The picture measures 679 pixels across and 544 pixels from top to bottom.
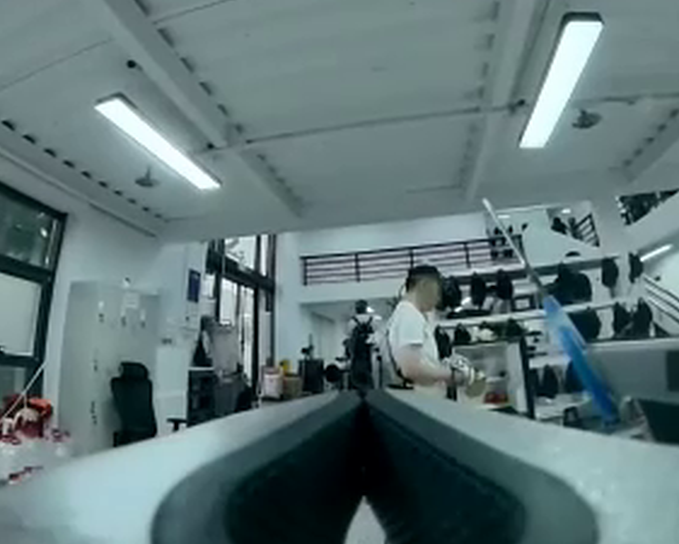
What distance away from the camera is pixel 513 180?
134.77 inches

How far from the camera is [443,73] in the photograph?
6.371 ft

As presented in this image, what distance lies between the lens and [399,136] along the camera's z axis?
2641 mm

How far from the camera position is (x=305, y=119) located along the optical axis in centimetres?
239.0

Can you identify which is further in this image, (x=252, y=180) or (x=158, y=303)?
(x=158, y=303)

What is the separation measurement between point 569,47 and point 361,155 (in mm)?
1856

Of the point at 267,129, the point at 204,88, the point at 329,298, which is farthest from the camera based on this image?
the point at 329,298

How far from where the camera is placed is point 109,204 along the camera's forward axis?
10.965 feet

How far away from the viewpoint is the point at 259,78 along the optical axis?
196.0cm

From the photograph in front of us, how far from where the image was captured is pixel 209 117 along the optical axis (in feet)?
6.90

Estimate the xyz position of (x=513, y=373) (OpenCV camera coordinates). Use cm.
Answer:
(99.1, 61.0, 199.5)

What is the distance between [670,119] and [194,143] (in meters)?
4.06

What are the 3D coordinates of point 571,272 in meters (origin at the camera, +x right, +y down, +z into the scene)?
(1.915, 0.055, 2.732)

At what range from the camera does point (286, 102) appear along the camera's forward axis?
2.21m

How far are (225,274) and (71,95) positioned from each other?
3.59 m

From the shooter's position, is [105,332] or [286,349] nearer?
[105,332]

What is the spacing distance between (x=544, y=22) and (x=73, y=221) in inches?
165.47

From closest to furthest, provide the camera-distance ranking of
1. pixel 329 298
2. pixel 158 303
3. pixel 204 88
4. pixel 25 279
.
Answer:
pixel 204 88, pixel 25 279, pixel 158 303, pixel 329 298

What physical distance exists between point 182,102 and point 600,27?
221.6 centimetres

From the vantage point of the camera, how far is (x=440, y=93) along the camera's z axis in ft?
6.97

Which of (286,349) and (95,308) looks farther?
(286,349)

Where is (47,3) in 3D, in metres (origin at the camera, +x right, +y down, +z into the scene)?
(-1.518, -1.281, 1.235)

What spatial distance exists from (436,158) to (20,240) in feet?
12.48
